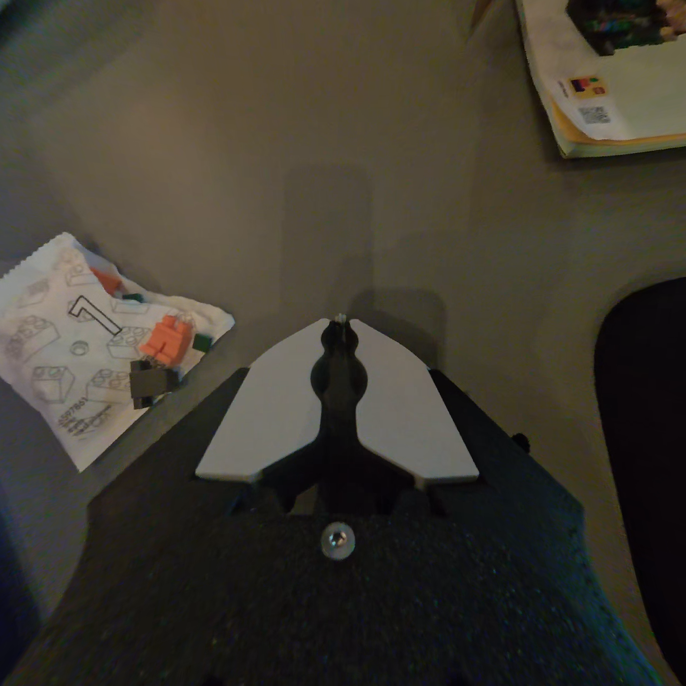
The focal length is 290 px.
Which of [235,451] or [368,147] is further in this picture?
[368,147]

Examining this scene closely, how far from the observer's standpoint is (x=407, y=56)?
171 mm

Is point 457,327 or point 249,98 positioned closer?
point 457,327

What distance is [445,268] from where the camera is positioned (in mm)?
150

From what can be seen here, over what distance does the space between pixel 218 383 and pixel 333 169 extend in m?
0.13

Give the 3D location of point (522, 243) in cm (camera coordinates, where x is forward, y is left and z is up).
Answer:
(15.0, -9.3, 5.2)

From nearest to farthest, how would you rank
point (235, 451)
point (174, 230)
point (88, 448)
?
point (235, 451)
point (88, 448)
point (174, 230)

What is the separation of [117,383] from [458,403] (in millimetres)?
154

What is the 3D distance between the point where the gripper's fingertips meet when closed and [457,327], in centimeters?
5.9

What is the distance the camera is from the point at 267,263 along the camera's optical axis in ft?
0.51

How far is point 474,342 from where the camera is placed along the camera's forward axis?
0.14m

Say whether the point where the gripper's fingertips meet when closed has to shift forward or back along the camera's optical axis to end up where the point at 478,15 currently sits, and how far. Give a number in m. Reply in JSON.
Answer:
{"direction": "forward", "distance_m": 0.027}

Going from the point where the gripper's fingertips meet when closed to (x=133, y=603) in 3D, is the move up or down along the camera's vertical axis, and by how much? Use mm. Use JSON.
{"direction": "down", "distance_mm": 47}

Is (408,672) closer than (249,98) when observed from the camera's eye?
Yes

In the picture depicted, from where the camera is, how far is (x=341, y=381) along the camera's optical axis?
0.14 m

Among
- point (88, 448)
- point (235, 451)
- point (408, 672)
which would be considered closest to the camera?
point (408, 672)

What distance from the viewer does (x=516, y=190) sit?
154mm

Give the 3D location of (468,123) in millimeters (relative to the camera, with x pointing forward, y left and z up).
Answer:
(162, -71, 124)

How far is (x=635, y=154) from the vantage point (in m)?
0.15

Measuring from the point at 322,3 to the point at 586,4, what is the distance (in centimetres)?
15.1

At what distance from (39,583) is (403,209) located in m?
0.26

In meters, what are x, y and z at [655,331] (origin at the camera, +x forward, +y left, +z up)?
(0.125, -0.136, 0.005)

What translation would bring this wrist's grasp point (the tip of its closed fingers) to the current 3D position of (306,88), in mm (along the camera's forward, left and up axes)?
(27, 20, 142)

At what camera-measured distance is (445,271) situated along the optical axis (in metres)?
0.15

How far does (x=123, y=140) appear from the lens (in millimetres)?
172

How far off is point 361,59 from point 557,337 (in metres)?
0.19

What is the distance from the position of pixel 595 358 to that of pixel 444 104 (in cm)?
15.9
